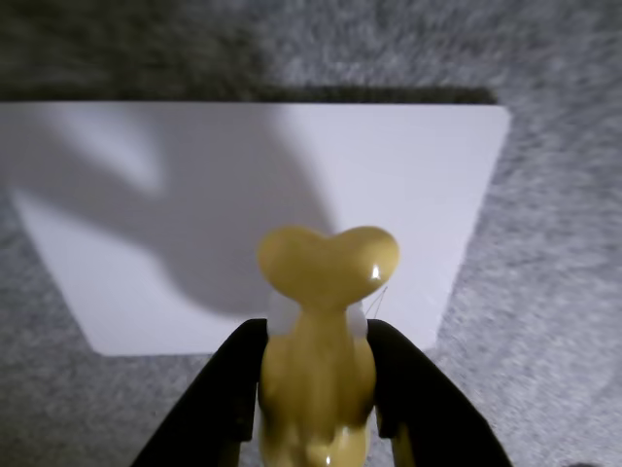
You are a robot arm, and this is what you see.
The camera sees point column 364, row 120 at a depth of eleven centimetres.
The distance between the lens and point column 407, row 146 is eleven centimetres.
The camera's distance to point column 388, row 157 comes out to twelve centimetres.
In this image, the depth of point column 404, row 130 is roughly eleven centimetres.
